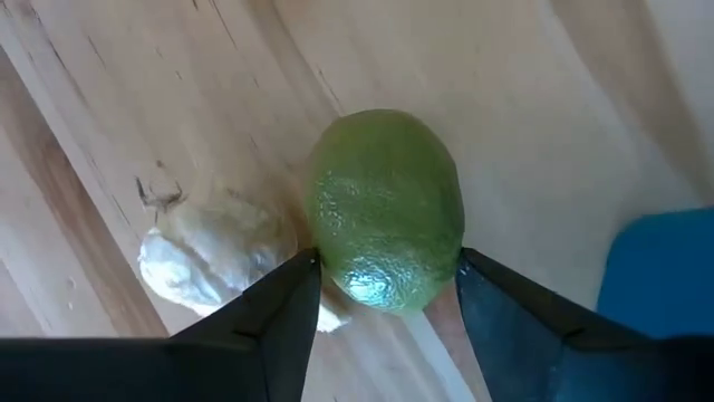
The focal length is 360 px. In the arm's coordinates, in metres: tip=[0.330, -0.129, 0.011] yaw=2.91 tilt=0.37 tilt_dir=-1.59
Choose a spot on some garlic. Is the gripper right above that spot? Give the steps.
Garlic: pixel (219, 240)
Spot straight below the gripper: (392, 266)
Offset right in the picture: about -0.047 m
Offset up in the picture: about 0.008 m
Picture right, in the arm's axes = (cos(yaw), sin(yaw)) = (cos(2.91), sin(2.91)) = (-0.973, 0.230)
Picture up, in the arm's axes = (-sin(yaw), cos(yaw)) = (-0.230, -0.973)
Move = offset right * picture right + offset up * picture up = -0.047 * (-0.973, 0.230) + 0.008 * (-0.230, -0.973) = (0.044, -0.019) m
Goal = tip + move = (0.330, -0.129) + (0.044, -0.019) = (0.374, -0.148) m
Distance to move = sqrt(0.044^2 + (-0.019)^2) = 0.048 m
Lined up (within 0.02 m)? 0.048 >= 0.02, so no
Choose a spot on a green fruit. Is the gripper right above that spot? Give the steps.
Green fruit: pixel (385, 207)
Spot straight below the gripper: (392, 266)
Offset right in the picture: about -0.002 m
Offset up in the picture: about 0.018 m
Picture right, in the arm's axes = (cos(yaw), sin(yaw)) = (cos(2.91), sin(2.91)) = (-0.973, 0.230)
Picture up, in the arm's axes = (-sin(yaw), cos(yaw)) = (-0.230, -0.973)
Move = offset right * picture right + offset up * picture up = -0.002 * (-0.973, 0.230) + 0.018 * (-0.230, -0.973) = (-0.002, -0.018) m
Goal = tip + move = (0.330, -0.129) + (-0.002, -0.018) = (0.328, -0.147) m
Distance to move = sqrt((-0.002)^2 + (-0.018)^2) = 0.018 m
Lined up (within 0.02 m)? 0.018 < 0.02, so yes
